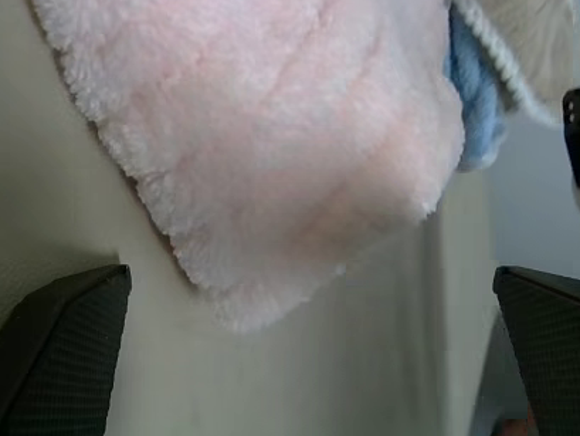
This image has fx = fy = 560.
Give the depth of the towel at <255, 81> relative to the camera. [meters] 0.091 m.
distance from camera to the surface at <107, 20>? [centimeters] 8.1 cm.
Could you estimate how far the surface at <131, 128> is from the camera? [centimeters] 9.0 cm.
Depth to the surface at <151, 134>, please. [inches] 3.6 in.
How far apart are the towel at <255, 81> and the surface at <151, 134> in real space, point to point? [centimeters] 1.9 cm.
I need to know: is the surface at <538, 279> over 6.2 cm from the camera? Yes.
